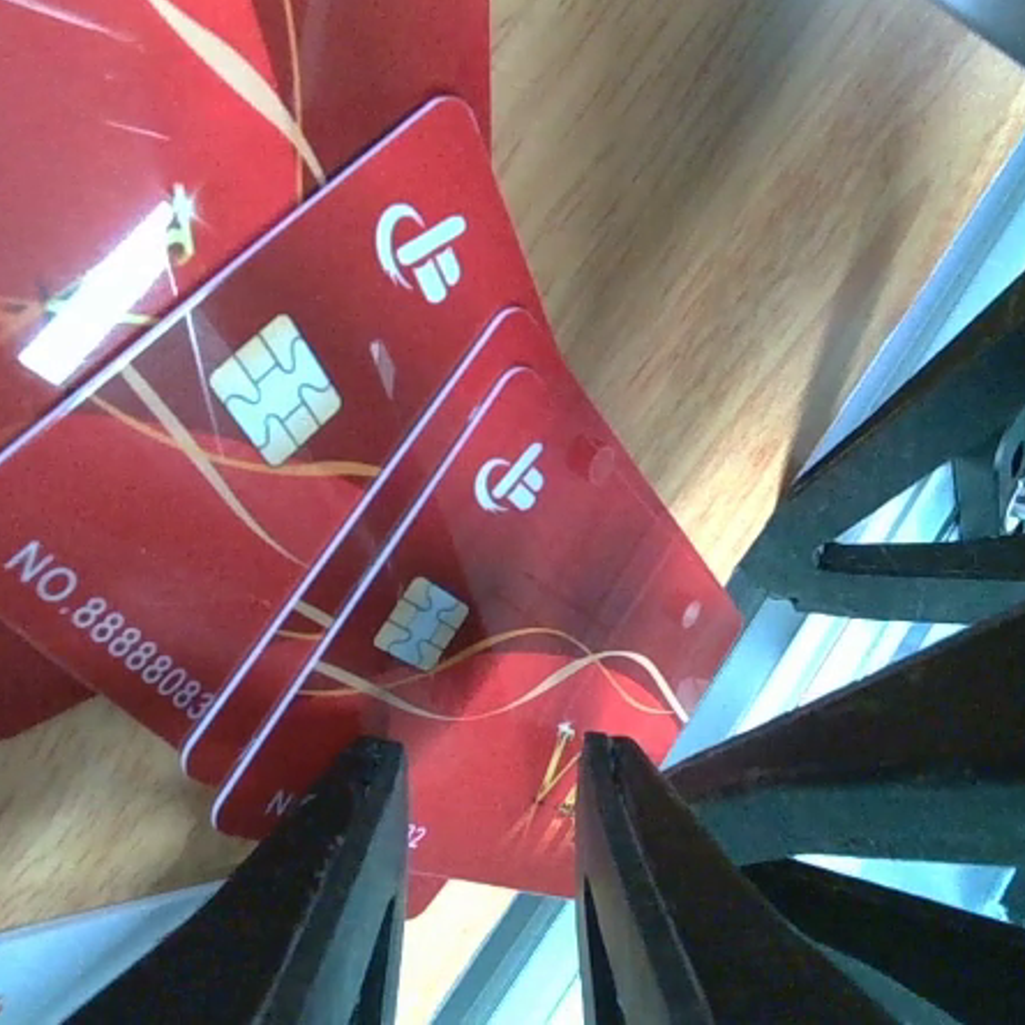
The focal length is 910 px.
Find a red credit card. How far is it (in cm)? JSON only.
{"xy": [146, 529], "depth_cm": 6.9}
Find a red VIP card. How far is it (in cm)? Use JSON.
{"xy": [21, 130], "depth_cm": 5.4}
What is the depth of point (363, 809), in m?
0.08
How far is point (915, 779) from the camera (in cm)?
7.2
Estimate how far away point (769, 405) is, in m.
0.14
